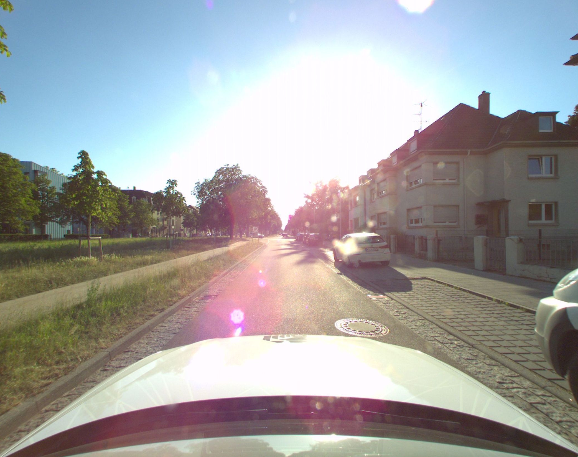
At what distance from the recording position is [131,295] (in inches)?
216

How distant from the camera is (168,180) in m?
19.9

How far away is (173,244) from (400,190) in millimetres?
19627

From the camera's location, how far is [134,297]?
219 inches

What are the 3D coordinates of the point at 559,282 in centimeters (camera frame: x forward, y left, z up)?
(246, -240, -48)

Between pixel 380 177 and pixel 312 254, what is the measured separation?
12467 millimetres

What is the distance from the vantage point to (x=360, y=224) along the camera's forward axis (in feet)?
109

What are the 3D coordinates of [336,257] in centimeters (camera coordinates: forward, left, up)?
(1422, -247, -150)

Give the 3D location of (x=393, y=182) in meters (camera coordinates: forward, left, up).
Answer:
(24.19, -9.28, 3.99)

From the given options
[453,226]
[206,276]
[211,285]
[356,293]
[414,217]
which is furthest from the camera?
[414,217]

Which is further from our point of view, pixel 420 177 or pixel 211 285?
pixel 420 177

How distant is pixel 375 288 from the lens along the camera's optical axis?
7.50m

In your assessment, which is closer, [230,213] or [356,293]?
[356,293]

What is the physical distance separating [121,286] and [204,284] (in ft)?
7.01

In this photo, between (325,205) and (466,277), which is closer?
(466,277)

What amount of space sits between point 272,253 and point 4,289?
13.7 meters

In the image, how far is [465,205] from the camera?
19.3 metres

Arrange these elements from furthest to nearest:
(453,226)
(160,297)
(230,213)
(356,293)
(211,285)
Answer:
(230,213) > (453,226) > (211,285) > (356,293) > (160,297)

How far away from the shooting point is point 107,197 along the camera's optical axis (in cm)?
1149

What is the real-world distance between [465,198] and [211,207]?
30467 mm

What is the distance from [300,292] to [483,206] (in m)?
18.6

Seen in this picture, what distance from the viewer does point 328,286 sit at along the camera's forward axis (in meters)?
7.62

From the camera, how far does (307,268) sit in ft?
36.3
